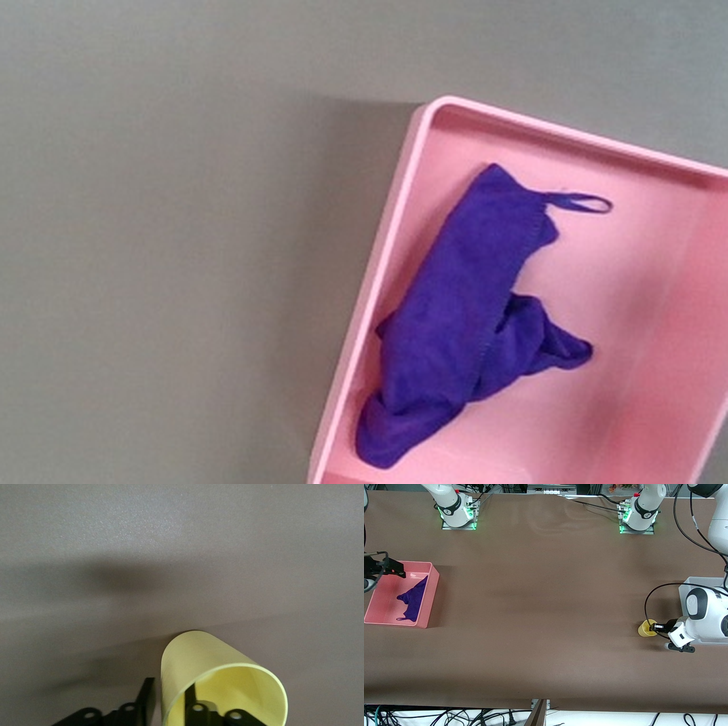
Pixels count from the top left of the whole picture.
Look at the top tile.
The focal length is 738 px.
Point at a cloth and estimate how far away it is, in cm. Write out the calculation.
Position in the image: (468, 312)
Opposite edges: (411, 284), (546, 369)
Size in pixels = sqrt((546 - 411)^2 + (369 - 284)^2) = 160 px
Real size ≈ 11.7 cm
Depth = focal length * real size / size in pixels = 738 * 11.7 / 160 = 54.0 cm
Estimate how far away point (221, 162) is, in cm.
53.8
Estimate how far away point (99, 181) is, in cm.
54.5
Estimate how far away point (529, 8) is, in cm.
50.4
